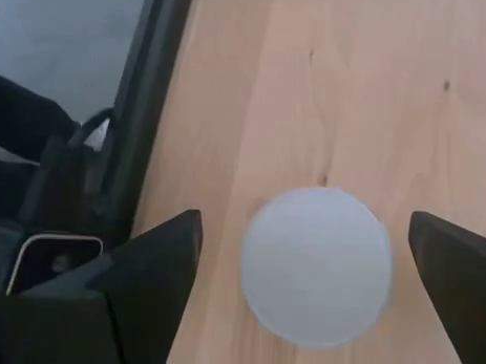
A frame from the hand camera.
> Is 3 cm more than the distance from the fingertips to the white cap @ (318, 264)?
Yes.
